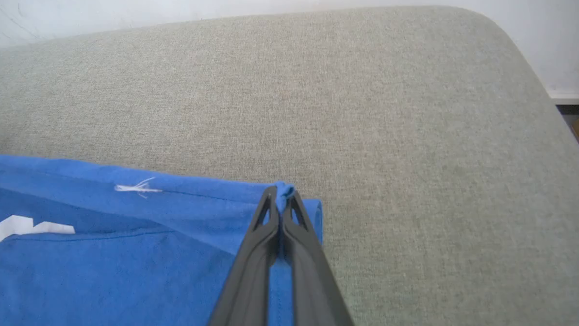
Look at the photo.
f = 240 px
Can you tell me whether the surface at <417, 4> or the surface at <522, 164> is closer to the camera? Use a full sentence. Between the surface at <522, 164> and the surface at <417, 4>, the nearer to the camera turns out to be the surface at <522, 164>.
Can you tell me whether the surface at <150, 282> or the surface at <418, 69> is closer to the camera? Use a full sentence. Between the surface at <418, 69> and the surface at <150, 282>, the nearer to the camera turns out to be the surface at <150, 282>.
Can you tell me whether the surface at <148, 296> or the surface at <13, 201> is closer to the camera? Use a full sentence. Between the surface at <13, 201> and the surface at <148, 296>, the nearer to the camera turns out to be the surface at <148, 296>.
How far is the surface at <417, 4> away from the surface at <418, 69>? Round it. Use a full sentence. From the surface at <417, 4> to the surface at <418, 69> it is 25 cm.
